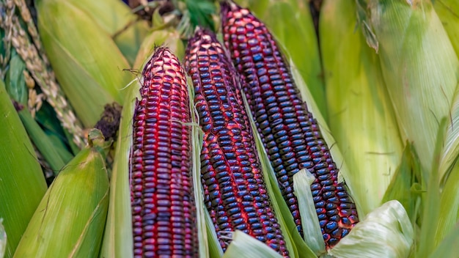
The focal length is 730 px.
### Give the depth of the folded husk leaf at (308,211) relative to the camera.
54.6 cm

